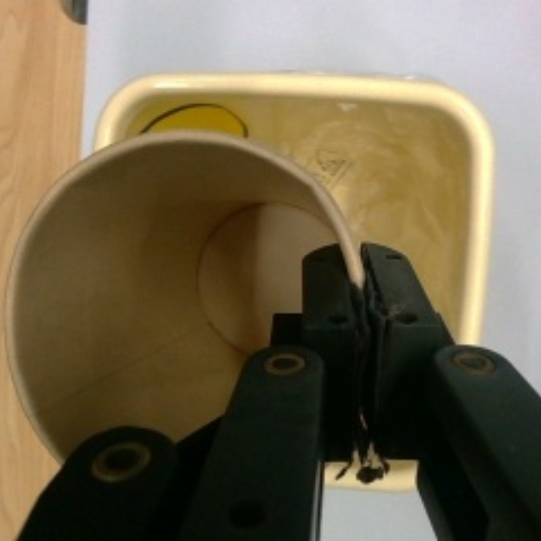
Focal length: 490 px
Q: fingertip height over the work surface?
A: 220 mm.
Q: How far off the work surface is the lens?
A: 333 mm.
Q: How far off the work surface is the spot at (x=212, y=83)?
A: 144 mm.
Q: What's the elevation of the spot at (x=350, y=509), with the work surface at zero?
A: 0 mm.
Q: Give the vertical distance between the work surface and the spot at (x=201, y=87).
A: 143 mm.
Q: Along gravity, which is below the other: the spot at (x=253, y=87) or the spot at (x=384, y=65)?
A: The spot at (x=384, y=65).
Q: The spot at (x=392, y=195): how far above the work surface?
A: 24 mm.
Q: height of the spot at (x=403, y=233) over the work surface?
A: 17 mm.
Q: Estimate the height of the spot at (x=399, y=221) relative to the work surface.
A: 18 mm.
